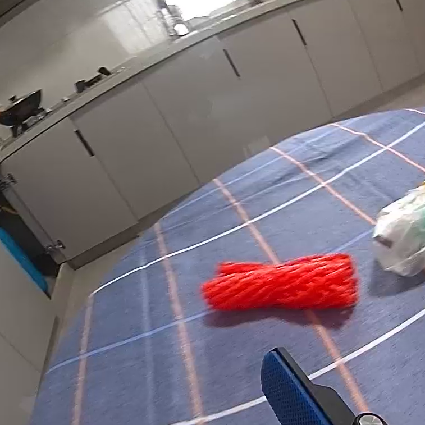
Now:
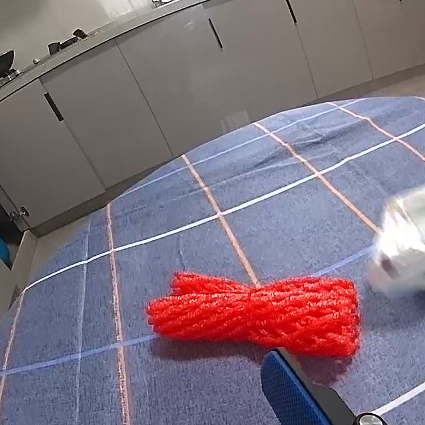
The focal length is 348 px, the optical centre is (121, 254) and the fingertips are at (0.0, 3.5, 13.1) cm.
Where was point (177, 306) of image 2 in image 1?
[223, 283]
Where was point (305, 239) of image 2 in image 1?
[315, 233]
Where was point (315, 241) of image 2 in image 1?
[323, 233]
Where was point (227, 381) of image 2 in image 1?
[263, 335]
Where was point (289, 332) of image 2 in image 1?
[304, 290]
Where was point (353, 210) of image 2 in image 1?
[352, 208]
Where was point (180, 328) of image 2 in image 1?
[226, 299]
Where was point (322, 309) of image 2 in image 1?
[327, 271]
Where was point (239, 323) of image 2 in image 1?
[269, 290]
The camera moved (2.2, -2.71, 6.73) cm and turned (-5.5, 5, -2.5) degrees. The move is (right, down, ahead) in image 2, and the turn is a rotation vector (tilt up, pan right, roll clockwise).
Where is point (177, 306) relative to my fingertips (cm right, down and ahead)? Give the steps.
Match in image 1: (223, 283)
Lens distortion: small
Without the rotation = (223, 283) rotated by (5.5, -5, 2.5) degrees = (190, 253)
Parallax in y = 253 - 306 = -53 px
Pixels from centre = 253 - 254 = -1 px
Depth = (focal length · move down - pixels from centre · move ahead) / parallax = (348 · (-2.71) - (-1) · 6.73) / (-53) = (-943.08 - (-6.73)) / (-53) = -936.35 / (-53) = 17.7 cm
Right of the camera = (x - centre x) · depth / focal length = (177 - 121) · 17.7 / 348 = 2.8 cm
Down from the camera = (y - centre y) · depth / focal length = (306 - 254) · 17.7 / 348 = 2.6 cm
From the fingertips = (right, down, depth) - fingertips = (2.8, 2.6, 17.7) - (0.0, 3.5, 13.1) = (2.8, -0.9, 4.6) cm
Would closing now pinch that exact spot? no
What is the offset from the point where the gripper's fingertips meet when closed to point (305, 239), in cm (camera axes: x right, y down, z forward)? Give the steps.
Match in image 1: (315, 233)
Lens distortion: noticeable, but triangulation still works here
Without the rotation = (315, 233) rotated by (5.5, -5, 2.5) degrees = (280, 208)
Parallax in y = 208 - 239 = -31 px
Pixels from centre = 208 - 254 = -46 px
Depth = (focal length · move down - pixels from centre · move ahead) / parallax = (348 · (-2.71) - (-46) · 6.73) / (-31) = (-943.08 - (-309.58)) / (-31) = -633.5 / (-31) = 20.4 cm
Right of the camera ≈ 12.0 cm
Down from the camera ≈ -1.0 cm
From the fingertips = (right, down, depth) - fingertips = (12.0, -1.0, 20.4) - (0.0, 3.5, 13.1) = (12.0, -4.5, 7.3) cm
Would closing now pinch that exact spot? no
